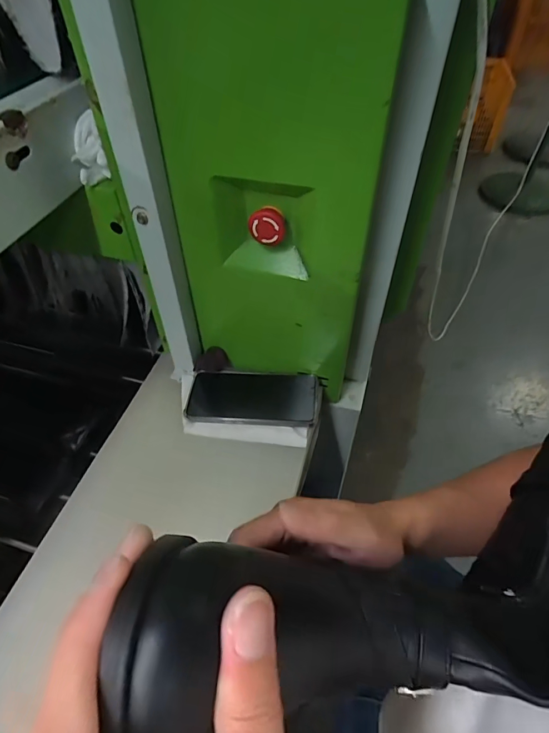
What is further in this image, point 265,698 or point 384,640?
point 384,640

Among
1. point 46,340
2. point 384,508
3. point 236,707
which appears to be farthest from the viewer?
point 46,340

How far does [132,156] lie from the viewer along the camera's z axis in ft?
1.203

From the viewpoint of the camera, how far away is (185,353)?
567mm

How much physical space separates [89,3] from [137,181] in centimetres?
12.4

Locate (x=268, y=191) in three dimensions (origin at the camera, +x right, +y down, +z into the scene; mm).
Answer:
(-6, -168, 408)

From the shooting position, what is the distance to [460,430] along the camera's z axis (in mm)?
1584

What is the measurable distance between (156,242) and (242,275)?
9.8cm

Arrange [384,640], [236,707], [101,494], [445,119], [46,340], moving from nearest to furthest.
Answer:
1. [236,707]
2. [384,640]
3. [445,119]
4. [101,494]
5. [46,340]

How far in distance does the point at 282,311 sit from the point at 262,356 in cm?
8.6

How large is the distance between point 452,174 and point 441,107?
6.02 inches

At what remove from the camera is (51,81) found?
1.319 feet

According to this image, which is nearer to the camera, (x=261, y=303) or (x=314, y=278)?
(x=314, y=278)

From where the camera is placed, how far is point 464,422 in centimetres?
159.7

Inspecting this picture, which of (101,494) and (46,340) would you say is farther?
(46,340)

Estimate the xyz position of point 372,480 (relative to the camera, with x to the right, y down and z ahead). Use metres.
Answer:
(0.337, 0.392, 1.460)

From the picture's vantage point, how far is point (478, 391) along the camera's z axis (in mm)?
1636

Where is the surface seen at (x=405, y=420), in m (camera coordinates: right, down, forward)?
(0.474, 0.196, 1.541)

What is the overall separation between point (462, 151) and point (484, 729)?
0.514m

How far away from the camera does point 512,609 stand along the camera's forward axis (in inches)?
9.80

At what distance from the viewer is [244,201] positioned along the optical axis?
1.403 ft

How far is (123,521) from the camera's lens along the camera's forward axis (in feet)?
1.744

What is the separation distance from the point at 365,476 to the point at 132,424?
1062mm
